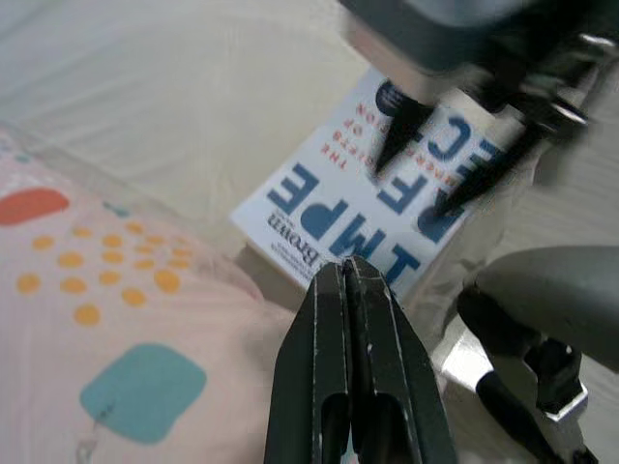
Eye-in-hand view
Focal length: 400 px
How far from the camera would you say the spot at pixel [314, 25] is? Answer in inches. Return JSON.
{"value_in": 20}

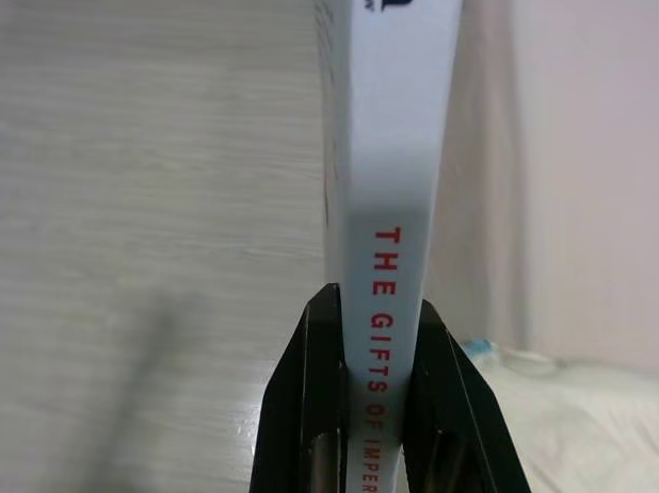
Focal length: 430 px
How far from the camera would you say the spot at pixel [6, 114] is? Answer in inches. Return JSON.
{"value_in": 36}

